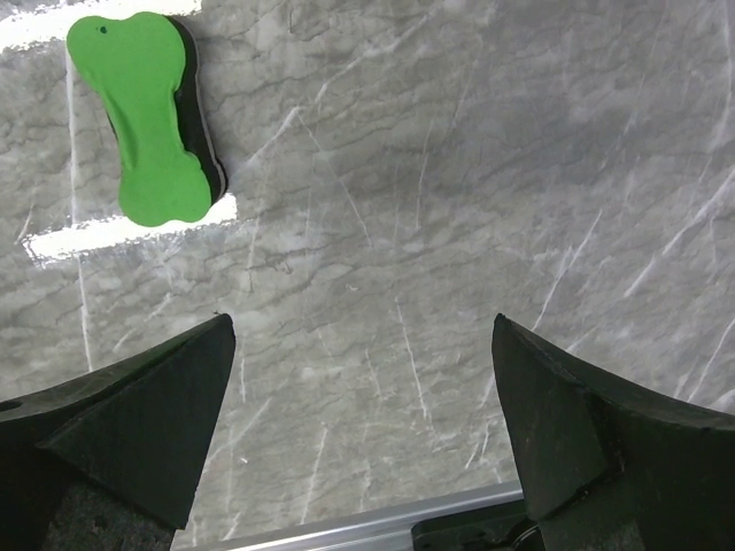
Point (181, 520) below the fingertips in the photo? yes
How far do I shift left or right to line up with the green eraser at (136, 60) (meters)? left 0.076 m
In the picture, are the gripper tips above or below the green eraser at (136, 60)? below
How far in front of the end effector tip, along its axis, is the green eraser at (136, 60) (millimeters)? 70 mm
